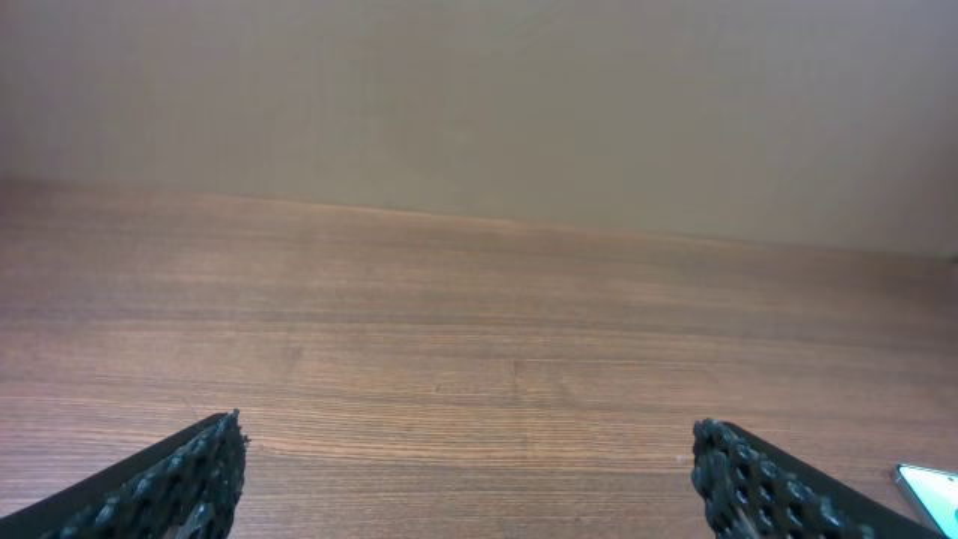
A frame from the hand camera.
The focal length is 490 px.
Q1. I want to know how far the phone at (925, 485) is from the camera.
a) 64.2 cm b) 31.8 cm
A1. b

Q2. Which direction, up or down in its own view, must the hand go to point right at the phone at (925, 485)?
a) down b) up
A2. a

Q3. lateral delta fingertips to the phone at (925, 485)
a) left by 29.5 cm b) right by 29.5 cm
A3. b

